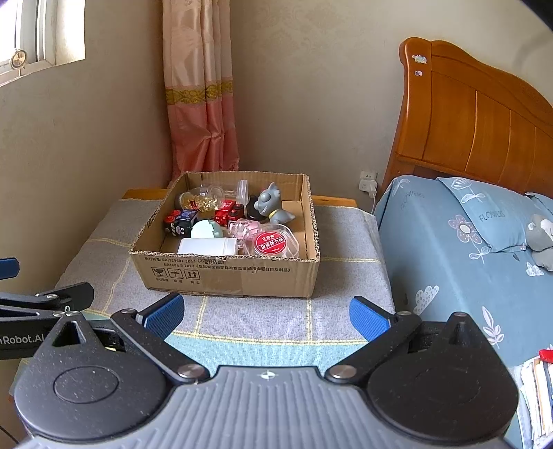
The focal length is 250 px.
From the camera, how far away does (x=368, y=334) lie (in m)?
0.11

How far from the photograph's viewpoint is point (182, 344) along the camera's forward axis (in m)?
0.30

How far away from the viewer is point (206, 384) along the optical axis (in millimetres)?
51

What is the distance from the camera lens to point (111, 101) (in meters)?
0.51

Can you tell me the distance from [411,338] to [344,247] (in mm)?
387

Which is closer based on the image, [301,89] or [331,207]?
[331,207]

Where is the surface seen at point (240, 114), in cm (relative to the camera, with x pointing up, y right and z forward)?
(55.0, -11.9, 105.9)

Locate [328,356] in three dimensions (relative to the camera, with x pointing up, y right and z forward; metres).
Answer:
(-0.150, 0.077, 0.294)

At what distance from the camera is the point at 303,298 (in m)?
0.36

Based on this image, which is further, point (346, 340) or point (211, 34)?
point (211, 34)

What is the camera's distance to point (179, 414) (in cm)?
4.1

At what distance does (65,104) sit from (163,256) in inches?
16.39

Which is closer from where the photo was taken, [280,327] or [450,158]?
[280,327]

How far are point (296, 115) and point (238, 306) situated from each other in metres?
0.95

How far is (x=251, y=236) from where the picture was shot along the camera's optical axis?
378 mm

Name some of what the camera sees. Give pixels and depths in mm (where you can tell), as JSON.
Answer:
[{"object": "white block", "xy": [207, 247], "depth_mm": 356}, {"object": "pink curtain", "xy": [200, 104], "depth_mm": 734}, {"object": "red toy car", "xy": [225, 209], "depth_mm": 450}, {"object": "pink clear toy", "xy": [245, 228]}, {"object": "wooden headboard", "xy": [484, 131]}, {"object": "grey plush", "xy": [541, 238]}]

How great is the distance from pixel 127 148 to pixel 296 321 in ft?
2.13

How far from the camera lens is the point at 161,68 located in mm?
696
